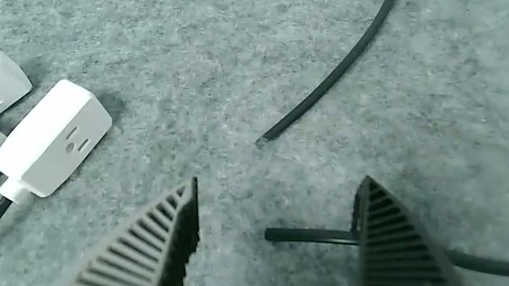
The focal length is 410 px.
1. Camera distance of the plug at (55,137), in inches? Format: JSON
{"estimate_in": 6.8}
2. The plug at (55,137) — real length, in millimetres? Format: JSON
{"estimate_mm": 56}
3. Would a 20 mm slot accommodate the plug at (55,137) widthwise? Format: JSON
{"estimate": false}
